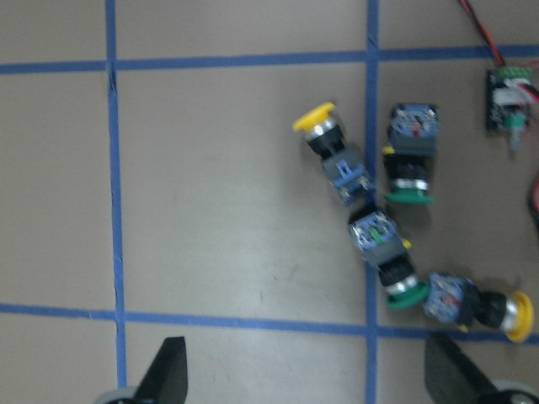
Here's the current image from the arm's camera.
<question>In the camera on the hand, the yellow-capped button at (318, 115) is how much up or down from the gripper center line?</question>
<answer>up: 10.9cm</answer>
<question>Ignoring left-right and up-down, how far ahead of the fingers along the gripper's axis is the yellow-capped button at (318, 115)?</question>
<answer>16.1cm</answer>
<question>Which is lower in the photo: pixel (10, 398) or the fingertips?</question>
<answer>pixel (10, 398)</answer>
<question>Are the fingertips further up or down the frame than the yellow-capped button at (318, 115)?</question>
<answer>down</answer>
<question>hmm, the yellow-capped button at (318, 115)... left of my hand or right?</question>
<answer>right</answer>
